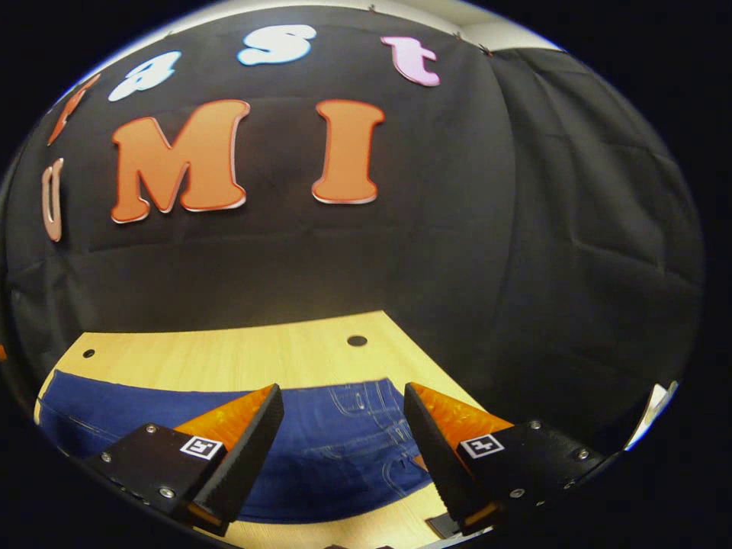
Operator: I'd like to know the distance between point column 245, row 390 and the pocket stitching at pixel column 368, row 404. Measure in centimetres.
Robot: 24.6
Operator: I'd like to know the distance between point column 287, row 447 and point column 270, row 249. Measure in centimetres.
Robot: 48.9
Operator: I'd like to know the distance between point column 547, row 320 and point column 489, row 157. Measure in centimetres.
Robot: 62.0
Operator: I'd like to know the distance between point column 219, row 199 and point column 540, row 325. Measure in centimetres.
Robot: 100.0
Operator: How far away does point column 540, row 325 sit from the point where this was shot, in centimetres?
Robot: 63.9
